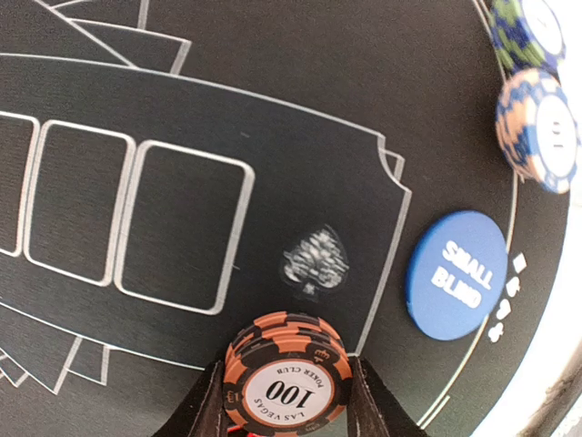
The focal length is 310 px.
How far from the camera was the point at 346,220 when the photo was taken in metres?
0.093

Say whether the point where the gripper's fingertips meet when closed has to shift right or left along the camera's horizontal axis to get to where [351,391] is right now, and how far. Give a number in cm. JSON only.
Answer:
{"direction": "right", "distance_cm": 1.7}

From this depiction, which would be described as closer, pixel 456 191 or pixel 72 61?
pixel 72 61

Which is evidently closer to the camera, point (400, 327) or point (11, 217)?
point (11, 217)

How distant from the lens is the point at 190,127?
0.271ft

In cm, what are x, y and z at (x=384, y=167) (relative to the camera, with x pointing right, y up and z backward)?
(3.1, 1.5, -9.3)

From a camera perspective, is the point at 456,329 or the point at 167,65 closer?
the point at 167,65

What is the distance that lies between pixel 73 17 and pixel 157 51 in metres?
0.035

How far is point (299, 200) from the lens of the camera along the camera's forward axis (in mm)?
90

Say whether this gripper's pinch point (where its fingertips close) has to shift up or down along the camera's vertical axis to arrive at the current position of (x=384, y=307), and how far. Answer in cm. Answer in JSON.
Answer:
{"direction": "up", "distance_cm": 2.1}

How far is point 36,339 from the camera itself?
0.268 feet

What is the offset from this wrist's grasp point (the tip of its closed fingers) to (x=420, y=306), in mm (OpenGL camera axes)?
(46, 21, -5)

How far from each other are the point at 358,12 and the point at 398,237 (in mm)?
75

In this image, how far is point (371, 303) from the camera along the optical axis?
9.9cm

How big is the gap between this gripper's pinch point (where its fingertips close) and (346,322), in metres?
0.026

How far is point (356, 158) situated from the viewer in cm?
9.1

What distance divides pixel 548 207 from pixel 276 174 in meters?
0.127

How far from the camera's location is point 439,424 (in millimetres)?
115

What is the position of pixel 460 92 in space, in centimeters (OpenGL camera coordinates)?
(6.4, 4.5, -9.5)

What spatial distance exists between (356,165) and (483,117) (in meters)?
0.057

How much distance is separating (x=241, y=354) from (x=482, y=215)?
95 mm

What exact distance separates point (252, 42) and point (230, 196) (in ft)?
0.150

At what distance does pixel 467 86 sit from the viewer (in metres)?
0.095

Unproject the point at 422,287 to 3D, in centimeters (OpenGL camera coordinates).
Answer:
(4.7, -2.4, -9.8)

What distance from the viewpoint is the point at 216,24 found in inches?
3.13
